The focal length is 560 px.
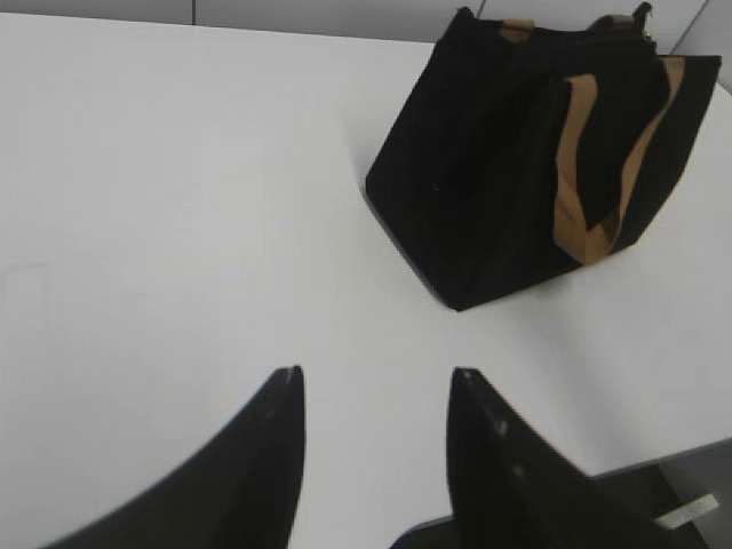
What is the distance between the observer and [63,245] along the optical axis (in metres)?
0.41

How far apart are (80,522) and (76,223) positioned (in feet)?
0.72

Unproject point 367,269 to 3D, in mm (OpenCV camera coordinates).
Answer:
(-2, 9, 469)

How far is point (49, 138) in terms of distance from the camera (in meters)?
0.48

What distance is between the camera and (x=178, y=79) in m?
0.58

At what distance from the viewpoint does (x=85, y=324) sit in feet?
1.24

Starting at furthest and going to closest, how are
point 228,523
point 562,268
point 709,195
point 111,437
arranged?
point 709,195
point 562,268
point 111,437
point 228,523

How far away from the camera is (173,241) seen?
43.9 centimetres

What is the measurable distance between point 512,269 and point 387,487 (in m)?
0.19

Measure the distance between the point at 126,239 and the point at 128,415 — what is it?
0.14 m

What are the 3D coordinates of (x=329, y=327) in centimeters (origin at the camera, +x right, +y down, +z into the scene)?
(-3.0, 5.2, 42.3)

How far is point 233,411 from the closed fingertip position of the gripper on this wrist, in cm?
26.9

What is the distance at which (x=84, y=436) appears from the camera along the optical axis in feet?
1.09

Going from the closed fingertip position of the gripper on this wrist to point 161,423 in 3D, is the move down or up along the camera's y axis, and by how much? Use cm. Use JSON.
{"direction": "down", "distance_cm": 6.9}

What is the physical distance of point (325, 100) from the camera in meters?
0.62

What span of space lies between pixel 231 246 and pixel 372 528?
0.23 meters

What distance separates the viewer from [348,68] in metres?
0.67

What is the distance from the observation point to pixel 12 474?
1.021 feet

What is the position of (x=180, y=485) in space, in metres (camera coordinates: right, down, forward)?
(-0.025, 0.030, 0.074)

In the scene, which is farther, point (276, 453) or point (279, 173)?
point (279, 173)

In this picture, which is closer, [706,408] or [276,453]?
[276,453]

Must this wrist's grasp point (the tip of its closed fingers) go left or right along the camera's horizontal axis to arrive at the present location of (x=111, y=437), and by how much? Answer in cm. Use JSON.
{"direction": "left", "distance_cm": 15.6}

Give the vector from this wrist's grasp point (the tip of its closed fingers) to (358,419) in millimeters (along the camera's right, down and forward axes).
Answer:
(-10, 76, 260)

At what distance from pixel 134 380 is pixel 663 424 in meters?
0.38

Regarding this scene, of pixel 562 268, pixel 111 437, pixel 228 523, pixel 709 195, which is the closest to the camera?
pixel 228 523

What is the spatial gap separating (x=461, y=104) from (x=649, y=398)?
0.894ft

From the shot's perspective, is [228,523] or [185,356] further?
[185,356]
